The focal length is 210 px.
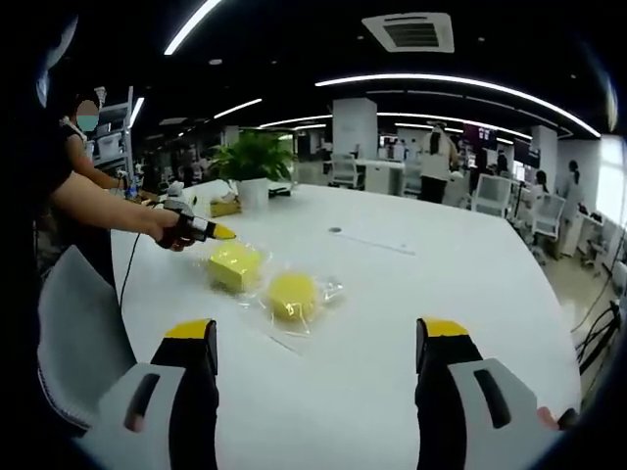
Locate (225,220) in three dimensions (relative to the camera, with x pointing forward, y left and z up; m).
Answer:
(0.741, 0.343, 0.042)

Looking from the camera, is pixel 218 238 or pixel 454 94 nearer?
pixel 218 238

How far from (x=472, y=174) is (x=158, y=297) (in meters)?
3.28

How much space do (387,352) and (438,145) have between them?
8.599ft

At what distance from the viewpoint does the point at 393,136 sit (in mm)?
5333

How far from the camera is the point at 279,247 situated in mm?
536

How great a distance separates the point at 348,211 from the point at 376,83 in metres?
4.89

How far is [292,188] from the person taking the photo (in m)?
1.16

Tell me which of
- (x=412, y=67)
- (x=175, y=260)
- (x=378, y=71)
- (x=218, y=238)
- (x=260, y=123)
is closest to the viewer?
(x=218, y=238)

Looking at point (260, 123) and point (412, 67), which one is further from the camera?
point (260, 123)

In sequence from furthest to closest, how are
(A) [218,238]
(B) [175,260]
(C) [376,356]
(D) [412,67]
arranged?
(D) [412,67] > (B) [175,260] > (A) [218,238] > (C) [376,356]

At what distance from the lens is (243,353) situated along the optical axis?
238 millimetres

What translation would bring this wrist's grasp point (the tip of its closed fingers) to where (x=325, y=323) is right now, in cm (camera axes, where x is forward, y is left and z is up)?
(16.8, -0.4, -8.5)

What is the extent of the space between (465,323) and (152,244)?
2.889 ft

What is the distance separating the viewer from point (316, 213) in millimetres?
781

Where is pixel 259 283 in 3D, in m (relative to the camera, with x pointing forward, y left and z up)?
(0.392, 0.111, -0.102)

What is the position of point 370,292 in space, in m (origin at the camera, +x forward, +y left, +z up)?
(0.359, -0.101, -0.111)

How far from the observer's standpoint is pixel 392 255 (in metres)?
0.48

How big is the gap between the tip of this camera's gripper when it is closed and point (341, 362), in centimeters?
15.3

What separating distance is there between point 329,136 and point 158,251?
5610 mm

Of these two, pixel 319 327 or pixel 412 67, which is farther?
pixel 412 67

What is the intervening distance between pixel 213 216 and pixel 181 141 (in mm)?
5249

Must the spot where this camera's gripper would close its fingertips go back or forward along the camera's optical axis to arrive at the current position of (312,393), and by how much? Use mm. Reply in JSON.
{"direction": "forward", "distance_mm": 59}

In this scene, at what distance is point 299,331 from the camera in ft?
0.92

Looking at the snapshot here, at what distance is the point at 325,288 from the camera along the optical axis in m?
0.38

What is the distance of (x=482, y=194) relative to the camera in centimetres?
178.8

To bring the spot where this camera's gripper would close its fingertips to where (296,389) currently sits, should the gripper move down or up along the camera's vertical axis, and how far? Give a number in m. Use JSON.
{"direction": "down", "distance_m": 0.130}
